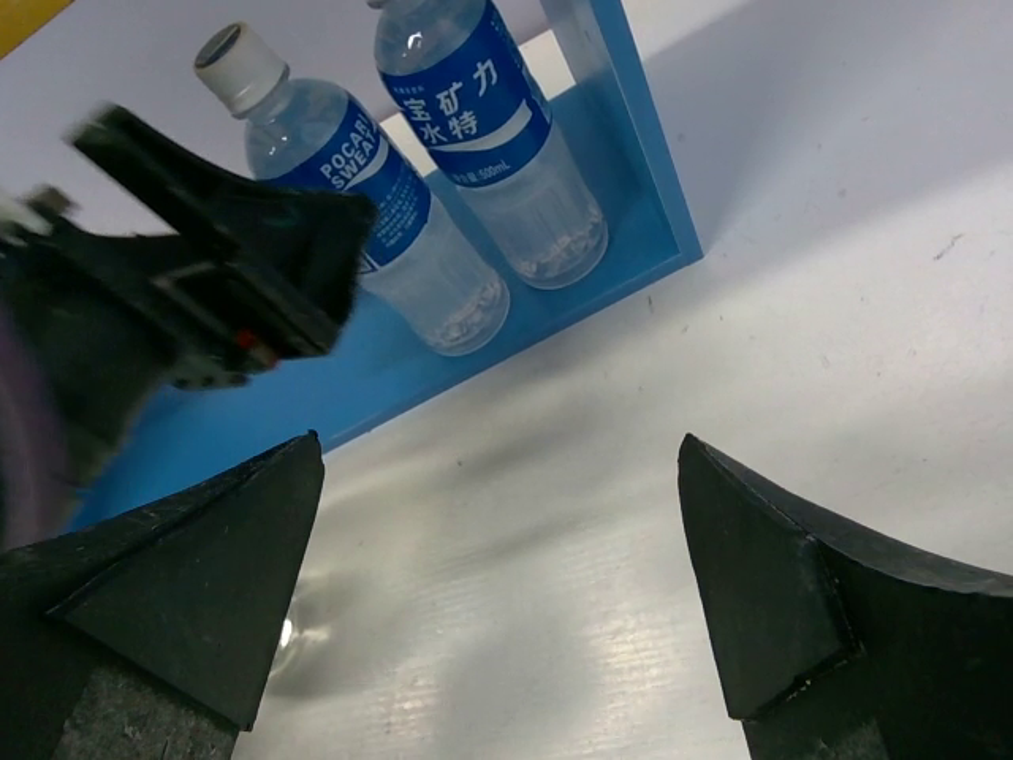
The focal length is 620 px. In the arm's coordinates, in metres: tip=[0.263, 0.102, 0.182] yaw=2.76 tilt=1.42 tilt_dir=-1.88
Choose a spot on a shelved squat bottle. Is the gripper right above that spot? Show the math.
Shelved squat bottle: pixel (311, 135)
Going straight down, the gripper lands at: (685, 590)
Error right in the image ≈ -0.095 m
Error up in the image ≈ 0.167 m
Image right, in the arm's axes = (cos(yaw), sin(yaw)) = (cos(2.76), sin(2.76)) = (-0.928, 0.372)
Image up, in the arm's axes = (-sin(yaw), cos(yaw)) = (-0.372, -0.928)
Move = error right · image right + error up · image up = -0.095 · (-0.928, 0.372) + 0.167 · (-0.372, -0.928) = (0.026, -0.190) m
Target = tip + move = (0.263, 0.102) + (0.026, -0.190) = (0.289, -0.088) m
Distance to move = √(0.026² + (-0.190)²) = 0.192 m
Lined up (within 0.02 m)? 0.192 ≥ 0.02, so no
